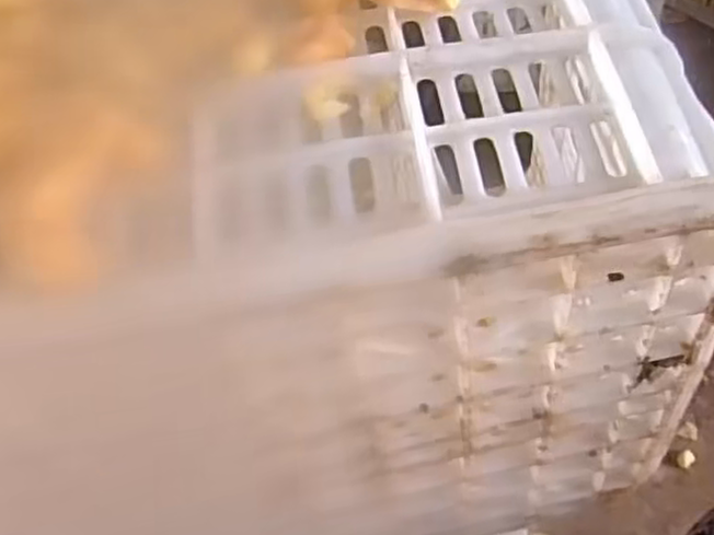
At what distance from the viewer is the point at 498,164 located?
0.31 m

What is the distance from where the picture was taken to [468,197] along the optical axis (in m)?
0.30

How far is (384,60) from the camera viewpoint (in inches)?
13.03

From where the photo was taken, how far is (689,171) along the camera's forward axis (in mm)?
295

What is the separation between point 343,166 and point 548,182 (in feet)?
0.26

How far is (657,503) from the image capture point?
817mm

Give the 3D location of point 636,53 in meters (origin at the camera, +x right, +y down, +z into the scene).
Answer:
(0.121, -0.093, 0.329)

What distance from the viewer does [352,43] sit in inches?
13.14

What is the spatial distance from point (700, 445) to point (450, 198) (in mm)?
647

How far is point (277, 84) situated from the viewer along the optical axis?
0.33 meters

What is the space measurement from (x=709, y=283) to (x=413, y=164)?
0.451ft

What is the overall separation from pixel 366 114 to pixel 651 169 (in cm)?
11.5

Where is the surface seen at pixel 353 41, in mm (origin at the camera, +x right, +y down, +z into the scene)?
(-1, -95, 334)

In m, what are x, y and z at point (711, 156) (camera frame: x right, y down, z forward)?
(0.140, -0.043, 0.300)

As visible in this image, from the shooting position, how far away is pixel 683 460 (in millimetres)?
813

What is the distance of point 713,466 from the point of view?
80.6 cm
